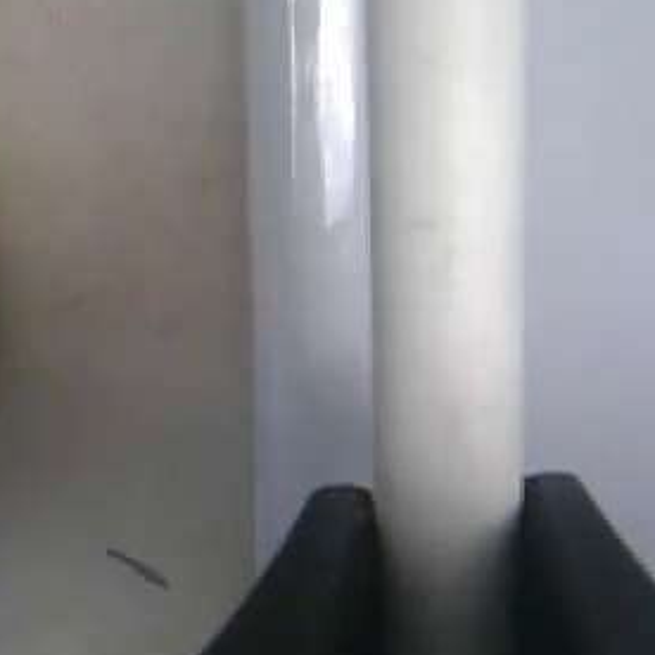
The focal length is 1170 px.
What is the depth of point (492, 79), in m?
0.095
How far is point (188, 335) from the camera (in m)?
0.185
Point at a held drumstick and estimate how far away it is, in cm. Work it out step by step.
Location: (444, 126)
Edge pixels: (374, 292), (524, 291)
Apparent size = √((524 - 374)² + (292 - 291)²) = 150 px
True size ≈ 1.3 cm
Distance = focal length × true size / apparent size = 1170 × 1.3 / 150 = 10.1 cm
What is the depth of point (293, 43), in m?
0.161
